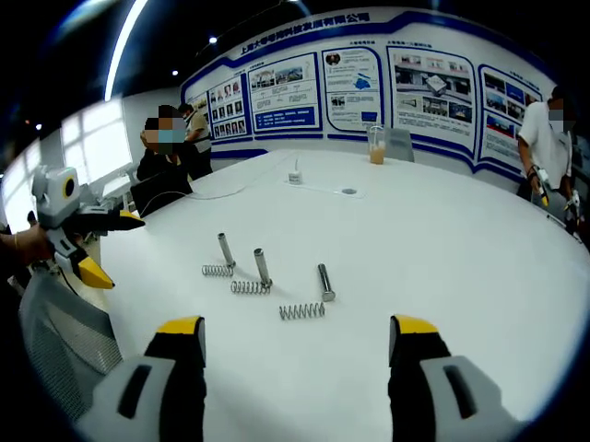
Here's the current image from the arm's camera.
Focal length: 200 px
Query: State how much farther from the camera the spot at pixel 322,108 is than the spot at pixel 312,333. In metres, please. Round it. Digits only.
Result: 1.8
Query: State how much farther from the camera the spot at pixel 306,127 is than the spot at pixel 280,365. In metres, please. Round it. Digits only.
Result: 2.1
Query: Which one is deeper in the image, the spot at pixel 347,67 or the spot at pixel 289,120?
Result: spot at pixel 289,120
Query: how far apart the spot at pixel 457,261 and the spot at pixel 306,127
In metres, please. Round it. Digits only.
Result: 2.5
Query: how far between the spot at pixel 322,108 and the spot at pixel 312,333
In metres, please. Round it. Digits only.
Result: 2.4
